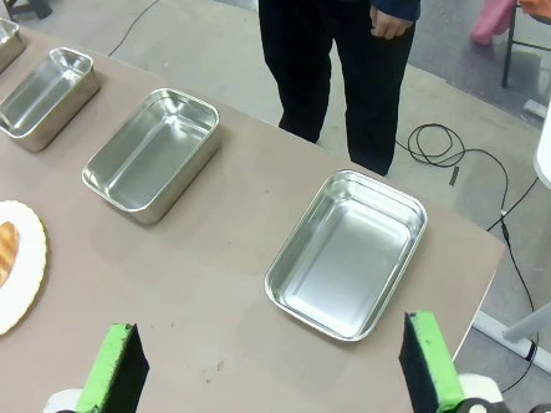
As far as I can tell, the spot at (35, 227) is fifty-eight centimetres from the camera.
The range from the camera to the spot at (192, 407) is forty-six centimetres.
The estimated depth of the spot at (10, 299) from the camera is fifty-three centimetres.
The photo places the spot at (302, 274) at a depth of fifty-three centimetres.
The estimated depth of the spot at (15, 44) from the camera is seventy-eight centimetres.
